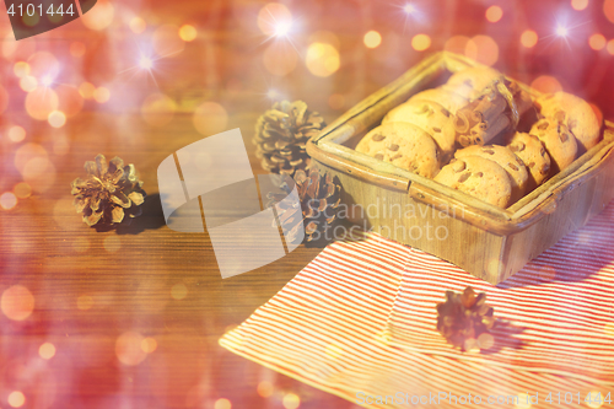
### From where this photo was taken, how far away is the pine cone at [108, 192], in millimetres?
About 631 mm

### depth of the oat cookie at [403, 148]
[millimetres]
About 608 mm

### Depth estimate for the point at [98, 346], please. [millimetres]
About 550 mm

